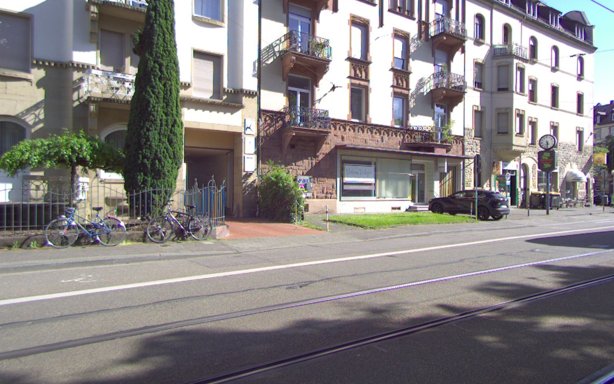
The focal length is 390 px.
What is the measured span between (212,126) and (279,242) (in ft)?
27.5

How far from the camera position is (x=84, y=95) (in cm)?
1363

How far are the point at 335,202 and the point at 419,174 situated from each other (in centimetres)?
838

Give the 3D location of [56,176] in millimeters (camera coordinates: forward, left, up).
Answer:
(12009, 7937, 490)

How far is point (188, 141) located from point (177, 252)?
31.7ft

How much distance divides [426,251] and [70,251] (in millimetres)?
8236

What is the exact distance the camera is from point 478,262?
8054 mm

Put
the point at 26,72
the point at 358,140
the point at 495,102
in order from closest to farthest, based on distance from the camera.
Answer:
the point at 26,72
the point at 358,140
the point at 495,102

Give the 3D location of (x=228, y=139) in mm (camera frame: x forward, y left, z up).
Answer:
(18660, 3842, 2428)

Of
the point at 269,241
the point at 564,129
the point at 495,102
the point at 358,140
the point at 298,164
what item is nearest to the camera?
the point at 269,241

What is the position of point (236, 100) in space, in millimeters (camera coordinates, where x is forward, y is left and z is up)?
(18061, 3309, 4133)

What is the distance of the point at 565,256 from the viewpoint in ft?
29.3

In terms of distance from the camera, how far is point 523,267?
7.64m

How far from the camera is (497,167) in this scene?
29.5m

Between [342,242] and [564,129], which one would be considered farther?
[564,129]

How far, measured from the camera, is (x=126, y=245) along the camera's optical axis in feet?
30.8

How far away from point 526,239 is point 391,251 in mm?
5172

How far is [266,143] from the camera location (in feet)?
62.6

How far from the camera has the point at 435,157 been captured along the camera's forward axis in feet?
85.8

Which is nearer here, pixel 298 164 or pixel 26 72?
pixel 26 72

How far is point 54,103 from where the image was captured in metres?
14.1

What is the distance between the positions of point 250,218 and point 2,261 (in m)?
9.93

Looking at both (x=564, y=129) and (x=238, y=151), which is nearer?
(x=238, y=151)
